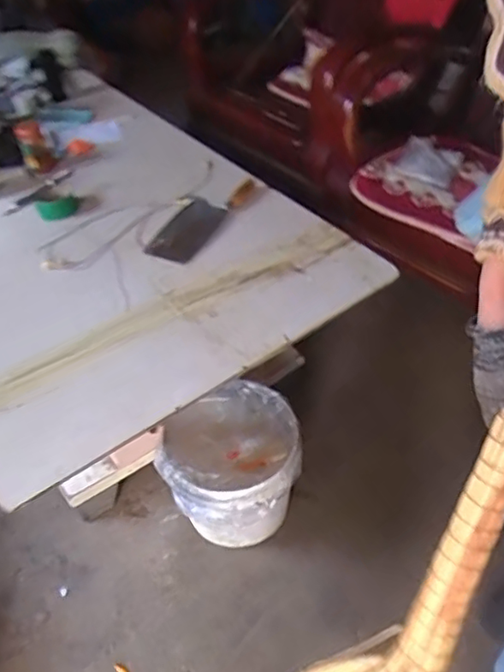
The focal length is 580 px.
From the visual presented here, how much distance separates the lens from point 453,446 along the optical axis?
1.414 metres

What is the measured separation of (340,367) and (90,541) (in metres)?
0.690

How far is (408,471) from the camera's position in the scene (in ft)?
4.481

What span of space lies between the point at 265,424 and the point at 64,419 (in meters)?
0.465

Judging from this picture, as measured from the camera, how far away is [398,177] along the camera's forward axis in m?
1.597

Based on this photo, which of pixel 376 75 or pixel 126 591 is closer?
pixel 126 591

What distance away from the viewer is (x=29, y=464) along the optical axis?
2.589 ft

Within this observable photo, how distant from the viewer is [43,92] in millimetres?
1609

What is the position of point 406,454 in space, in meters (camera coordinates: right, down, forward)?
(0.375, 0.287, 1.385)

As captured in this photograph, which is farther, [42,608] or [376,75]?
[376,75]

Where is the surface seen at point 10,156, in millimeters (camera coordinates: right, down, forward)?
(-531, -395, 1296)

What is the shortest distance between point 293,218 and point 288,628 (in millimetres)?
809

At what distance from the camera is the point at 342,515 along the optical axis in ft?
4.195

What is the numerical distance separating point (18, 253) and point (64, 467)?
1.652 ft

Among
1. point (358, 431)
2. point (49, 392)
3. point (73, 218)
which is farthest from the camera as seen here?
point (358, 431)

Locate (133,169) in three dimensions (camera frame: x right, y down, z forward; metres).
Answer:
(-0.272, -0.381, 1.352)

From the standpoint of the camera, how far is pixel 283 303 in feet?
3.416

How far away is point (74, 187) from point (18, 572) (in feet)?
2.659

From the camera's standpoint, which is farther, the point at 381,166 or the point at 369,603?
the point at 381,166

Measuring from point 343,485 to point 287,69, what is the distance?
5.770 feet

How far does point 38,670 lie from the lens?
977 millimetres

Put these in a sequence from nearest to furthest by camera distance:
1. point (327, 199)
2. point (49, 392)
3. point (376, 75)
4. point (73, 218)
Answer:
1. point (49, 392)
2. point (73, 218)
3. point (376, 75)
4. point (327, 199)

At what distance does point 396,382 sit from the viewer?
1.432 meters
